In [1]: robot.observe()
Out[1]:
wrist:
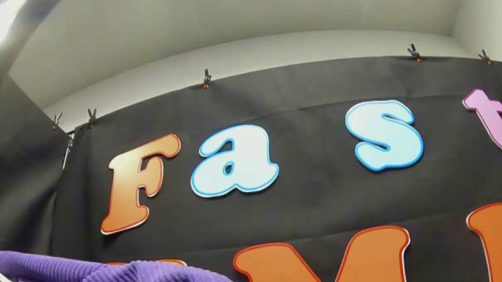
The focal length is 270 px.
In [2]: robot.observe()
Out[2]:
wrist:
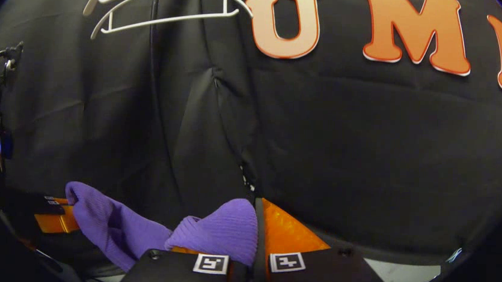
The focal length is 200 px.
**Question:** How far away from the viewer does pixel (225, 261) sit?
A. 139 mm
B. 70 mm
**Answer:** B.

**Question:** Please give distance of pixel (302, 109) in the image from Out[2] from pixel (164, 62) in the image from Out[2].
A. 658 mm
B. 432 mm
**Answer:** A.

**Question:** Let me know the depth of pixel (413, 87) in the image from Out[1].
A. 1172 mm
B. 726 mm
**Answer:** B.

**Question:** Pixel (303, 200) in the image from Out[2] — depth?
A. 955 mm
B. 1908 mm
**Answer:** A.

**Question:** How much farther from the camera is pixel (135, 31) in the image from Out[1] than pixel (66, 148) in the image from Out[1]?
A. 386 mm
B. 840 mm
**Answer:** B.

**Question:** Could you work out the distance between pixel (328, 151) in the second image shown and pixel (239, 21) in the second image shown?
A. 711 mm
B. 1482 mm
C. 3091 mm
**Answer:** A.

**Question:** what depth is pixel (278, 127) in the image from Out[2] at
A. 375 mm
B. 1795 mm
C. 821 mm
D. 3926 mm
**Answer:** C.

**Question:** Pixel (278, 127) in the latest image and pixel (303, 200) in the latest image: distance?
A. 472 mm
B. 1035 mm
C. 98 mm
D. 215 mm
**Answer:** A.

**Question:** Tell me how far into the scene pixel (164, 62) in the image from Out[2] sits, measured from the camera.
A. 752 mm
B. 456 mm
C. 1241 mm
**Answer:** A.

